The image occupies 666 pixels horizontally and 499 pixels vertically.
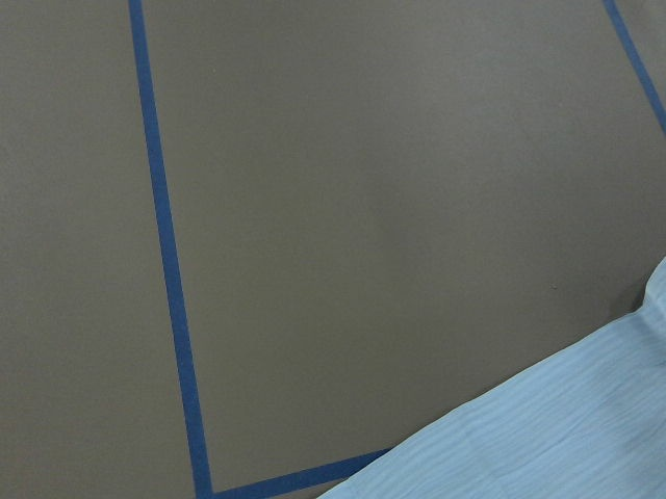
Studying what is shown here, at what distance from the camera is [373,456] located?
0.987ft

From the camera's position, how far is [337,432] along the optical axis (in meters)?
0.30

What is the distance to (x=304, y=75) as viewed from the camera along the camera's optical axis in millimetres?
373

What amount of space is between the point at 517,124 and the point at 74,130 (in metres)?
0.33

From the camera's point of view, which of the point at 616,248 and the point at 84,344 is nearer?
the point at 84,344

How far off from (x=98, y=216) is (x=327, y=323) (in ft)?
0.56

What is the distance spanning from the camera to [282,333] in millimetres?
317

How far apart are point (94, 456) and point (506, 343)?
10.59 inches

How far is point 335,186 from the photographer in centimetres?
35.0

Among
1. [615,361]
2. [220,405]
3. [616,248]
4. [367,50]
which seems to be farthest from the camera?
[367,50]

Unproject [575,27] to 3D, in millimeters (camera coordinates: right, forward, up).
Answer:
(208, 413, 193)

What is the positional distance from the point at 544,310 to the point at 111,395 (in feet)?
0.95

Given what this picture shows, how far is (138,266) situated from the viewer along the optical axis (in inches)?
12.61

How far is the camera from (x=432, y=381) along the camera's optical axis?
0.32 m

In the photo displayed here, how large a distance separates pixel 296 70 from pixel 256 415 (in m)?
0.25

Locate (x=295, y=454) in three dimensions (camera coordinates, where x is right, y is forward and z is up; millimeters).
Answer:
(-24, 297, -124)

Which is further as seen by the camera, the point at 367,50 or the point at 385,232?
the point at 367,50

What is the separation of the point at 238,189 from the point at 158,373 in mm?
133

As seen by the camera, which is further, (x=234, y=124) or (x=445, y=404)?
(x=234, y=124)

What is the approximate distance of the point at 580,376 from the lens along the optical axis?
0.33 meters

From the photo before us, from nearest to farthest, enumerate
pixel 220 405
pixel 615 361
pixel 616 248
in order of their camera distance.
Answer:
pixel 220 405, pixel 615 361, pixel 616 248

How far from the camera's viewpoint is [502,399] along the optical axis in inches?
12.45

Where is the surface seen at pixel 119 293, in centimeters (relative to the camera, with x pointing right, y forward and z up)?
(-13.9, 31.4, -2.7)
